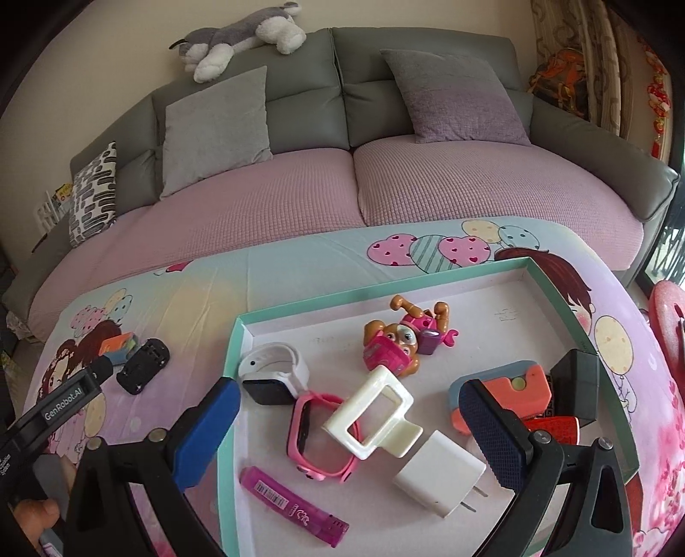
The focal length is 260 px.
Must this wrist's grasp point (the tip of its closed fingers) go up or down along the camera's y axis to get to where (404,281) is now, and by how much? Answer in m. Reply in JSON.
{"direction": "up", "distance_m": 0.055}

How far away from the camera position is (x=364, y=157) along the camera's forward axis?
0.655m

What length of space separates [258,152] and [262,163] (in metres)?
0.042

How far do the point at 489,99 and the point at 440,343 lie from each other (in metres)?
0.817

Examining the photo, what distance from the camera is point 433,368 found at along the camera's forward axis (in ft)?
0.629

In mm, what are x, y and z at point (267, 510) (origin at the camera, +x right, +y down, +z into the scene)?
(-56, 145, 135)

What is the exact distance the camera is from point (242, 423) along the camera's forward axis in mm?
181

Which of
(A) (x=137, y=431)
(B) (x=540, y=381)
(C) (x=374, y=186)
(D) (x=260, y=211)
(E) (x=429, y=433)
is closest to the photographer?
(B) (x=540, y=381)

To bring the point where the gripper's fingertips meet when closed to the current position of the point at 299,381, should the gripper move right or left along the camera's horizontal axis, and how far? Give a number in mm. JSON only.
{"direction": "left", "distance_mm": 35}

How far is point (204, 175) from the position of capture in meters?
0.639

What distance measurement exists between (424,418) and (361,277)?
0.156 m

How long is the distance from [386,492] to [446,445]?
2.03 inches

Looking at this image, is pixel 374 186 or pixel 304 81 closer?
pixel 374 186

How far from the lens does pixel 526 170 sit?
43.4 centimetres

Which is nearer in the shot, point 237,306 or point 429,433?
point 429,433

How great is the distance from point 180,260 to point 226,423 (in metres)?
0.413

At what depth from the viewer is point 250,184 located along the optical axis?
0.537 metres

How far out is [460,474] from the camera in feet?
0.380

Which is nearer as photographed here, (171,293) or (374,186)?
(171,293)

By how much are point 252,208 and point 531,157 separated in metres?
0.711

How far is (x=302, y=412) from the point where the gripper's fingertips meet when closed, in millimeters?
61

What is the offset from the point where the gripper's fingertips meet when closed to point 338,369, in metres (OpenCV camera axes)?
(-0.008, 0.017, 0.075)

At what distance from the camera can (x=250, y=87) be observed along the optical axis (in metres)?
0.588

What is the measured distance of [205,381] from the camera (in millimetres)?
215

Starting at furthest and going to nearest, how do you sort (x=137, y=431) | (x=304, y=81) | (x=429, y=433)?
1. (x=304, y=81)
2. (x=137, y=431)
3. (x=429, y=433)

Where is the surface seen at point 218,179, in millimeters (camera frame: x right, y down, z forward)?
(-360, -342, 613)

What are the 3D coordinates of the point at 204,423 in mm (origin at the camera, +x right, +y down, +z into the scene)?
(-50, 42, 76)
